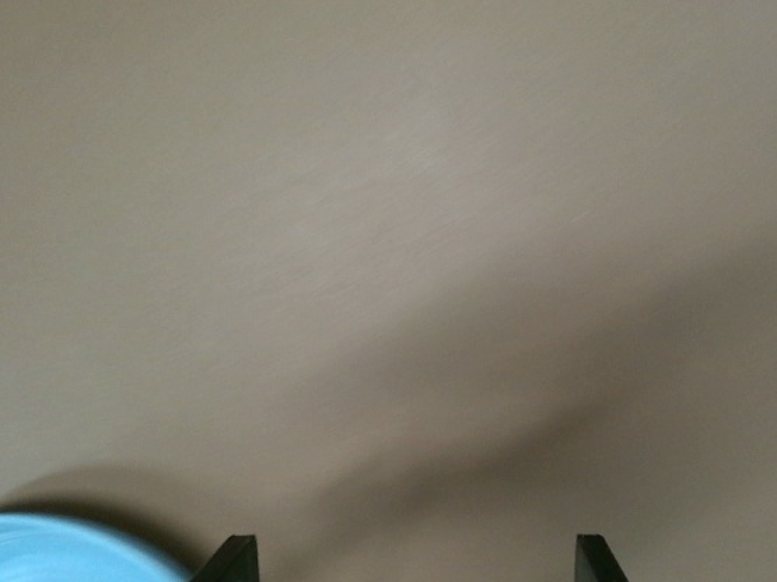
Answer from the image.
vertical error from the tool axis to the blue plate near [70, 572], wrist view:
Down by 0.049 m.
the blue plate horizontal side vs hand:
Left.
the blue plate approach depth from the gripper tips:
0.074 m.
